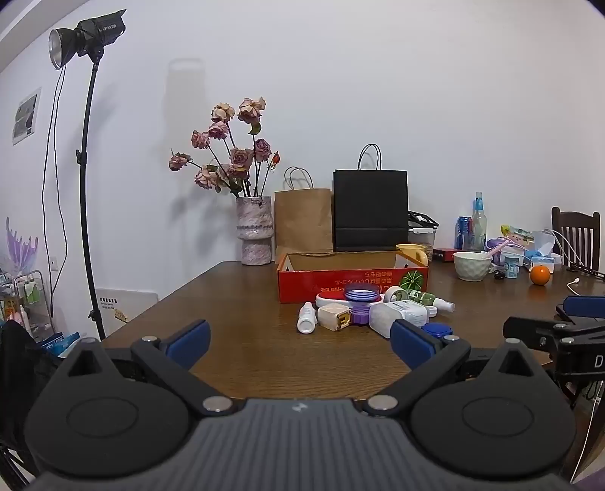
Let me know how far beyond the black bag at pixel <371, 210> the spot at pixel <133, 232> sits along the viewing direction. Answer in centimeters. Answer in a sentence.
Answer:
From the camera, the spot at pixel <133, 232> is more distant than the black bag at pixel <371, 210> by 19.4 cm.
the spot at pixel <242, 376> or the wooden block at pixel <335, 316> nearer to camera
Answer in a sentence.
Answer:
Checking the spot at pixel <242, 376> against the wooden block at pixel <335, 316>, the one with less depth is the spot at pixel <242, 376>.
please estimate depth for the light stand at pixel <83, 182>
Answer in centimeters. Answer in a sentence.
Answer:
The distance between the lens and the light stand at pixel <83, 182> is 75.3 cm.
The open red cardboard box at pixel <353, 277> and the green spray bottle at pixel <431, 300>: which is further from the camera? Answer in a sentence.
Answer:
Between the open red cardboard box at pixel <353, 277> and the green spray bottle at pixel <431, 300>, the one lying at greater depth is the open red cardboard box.
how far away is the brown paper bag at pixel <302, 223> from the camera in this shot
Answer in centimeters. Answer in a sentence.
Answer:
The brown paper bag at pixel <302, 223> sits 100.2 cm from the camera.
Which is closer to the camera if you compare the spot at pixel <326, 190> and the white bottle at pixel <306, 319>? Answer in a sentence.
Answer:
Checking the spot at pixel <326, 190> against the white bottle at pixel <306, 319>, the one with less depth is the white bottle at pixel <306, 319>.
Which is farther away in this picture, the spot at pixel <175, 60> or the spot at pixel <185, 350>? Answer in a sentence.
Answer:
Ranking the spot at pixel <175, 60> and the spot at pixel <185, 350> by depth, the farther comes out as the spot at pixel <175, 60>.
